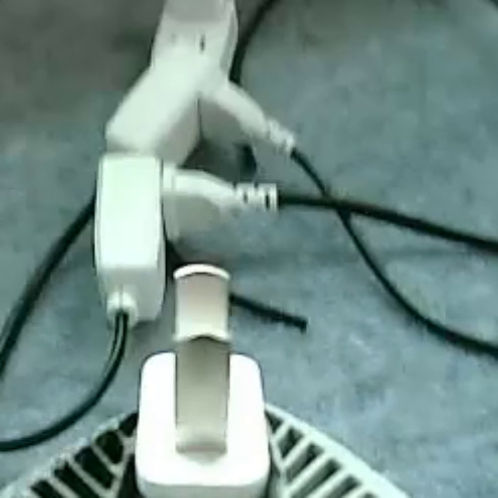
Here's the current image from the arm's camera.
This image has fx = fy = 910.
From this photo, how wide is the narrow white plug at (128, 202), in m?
0.021
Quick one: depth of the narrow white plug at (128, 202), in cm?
28.9
